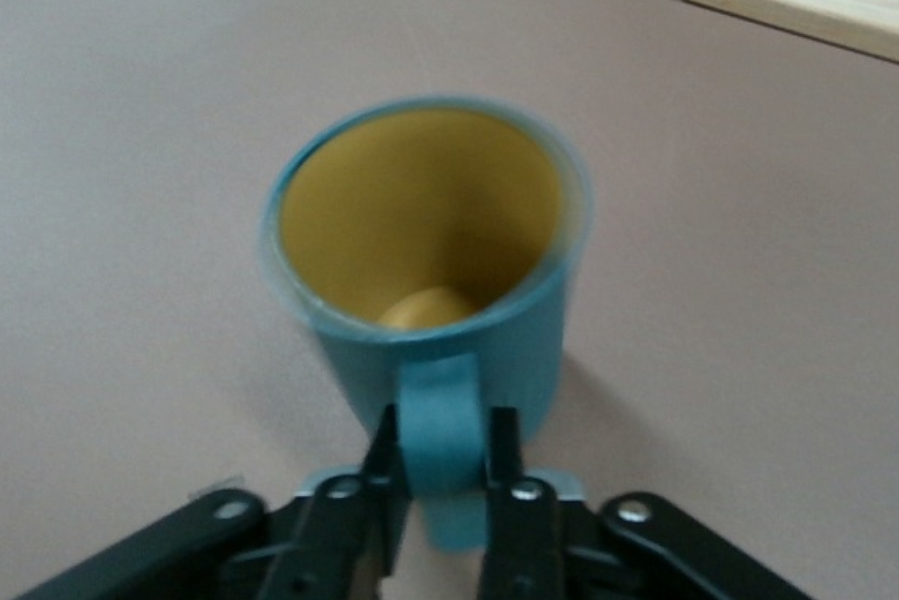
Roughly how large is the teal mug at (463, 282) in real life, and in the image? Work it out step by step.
Real size ≈ 11.3 cm
Edge pixels: (359, 114), (545, 414)
Size in the image = sqrt((545 - 359)^2 + (414 - 114)^2) = 353 px
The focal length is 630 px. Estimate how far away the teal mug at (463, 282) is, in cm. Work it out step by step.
Distance = focal length * real size / size in the image = 630 * 11.3 / 353 = 20.2 cm
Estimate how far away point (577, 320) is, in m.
0.25
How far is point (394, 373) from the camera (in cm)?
15.0
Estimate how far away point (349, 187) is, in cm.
18.9
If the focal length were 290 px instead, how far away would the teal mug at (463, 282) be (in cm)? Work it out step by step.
Distance = focal length * real size / size in the image = 290 * 11.3 / 353 = 9.3 cm
